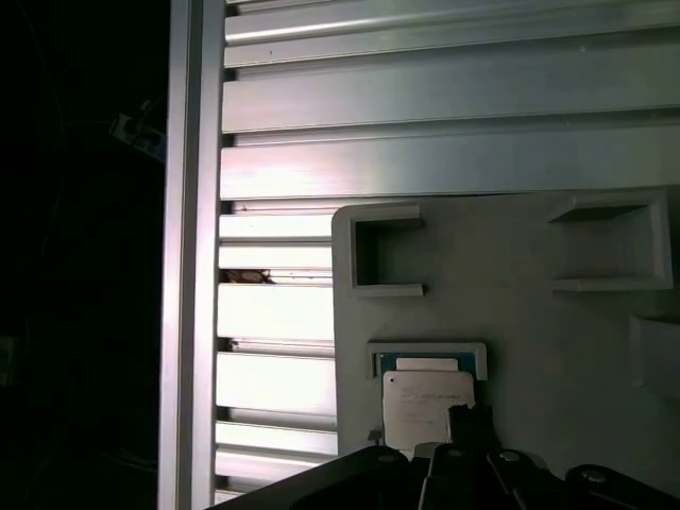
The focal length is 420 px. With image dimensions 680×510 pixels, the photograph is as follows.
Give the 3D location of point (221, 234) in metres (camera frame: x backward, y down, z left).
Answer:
(-0.253, -0.017, 0.070)

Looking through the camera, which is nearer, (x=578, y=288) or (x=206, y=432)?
(x=578, y=288)

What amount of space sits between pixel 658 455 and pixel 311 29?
0.928ft

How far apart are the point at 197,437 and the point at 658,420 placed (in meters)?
0.24

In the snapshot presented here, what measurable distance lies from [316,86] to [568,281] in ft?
0.55

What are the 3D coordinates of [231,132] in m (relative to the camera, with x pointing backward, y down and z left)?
(-0.250, -0.078, 0.064)

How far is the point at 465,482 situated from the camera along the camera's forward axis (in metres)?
0.10

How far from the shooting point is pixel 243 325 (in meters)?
0.25

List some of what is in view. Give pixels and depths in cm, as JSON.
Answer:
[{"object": "ribbed aluminium table", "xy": [446, 96], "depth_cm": 22.2}, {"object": "cpu", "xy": [425, 406], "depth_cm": 20.2}]

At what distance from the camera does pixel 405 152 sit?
22.7cm

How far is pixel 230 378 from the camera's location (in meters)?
0.25

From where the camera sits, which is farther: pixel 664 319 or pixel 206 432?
pixel 206 432

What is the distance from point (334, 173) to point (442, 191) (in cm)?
6.0

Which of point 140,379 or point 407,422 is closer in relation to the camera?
point 407,422

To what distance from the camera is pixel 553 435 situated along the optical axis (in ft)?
0.66

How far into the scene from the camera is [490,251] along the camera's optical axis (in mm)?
212

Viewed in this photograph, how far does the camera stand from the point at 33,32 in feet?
5.01

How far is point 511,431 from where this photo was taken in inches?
8.09
